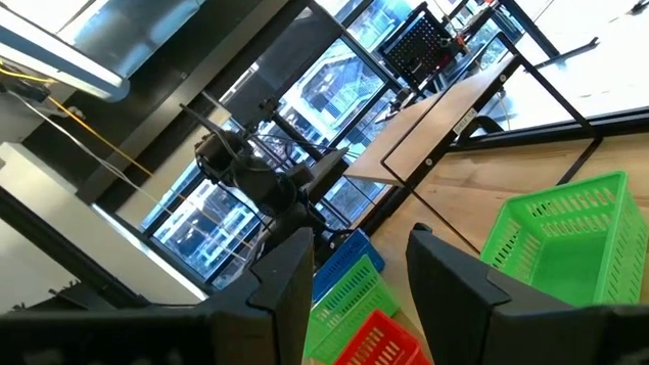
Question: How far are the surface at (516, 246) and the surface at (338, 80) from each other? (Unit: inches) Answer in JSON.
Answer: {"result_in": 126.8}

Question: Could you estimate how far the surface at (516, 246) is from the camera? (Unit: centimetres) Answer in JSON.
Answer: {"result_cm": 33.2}

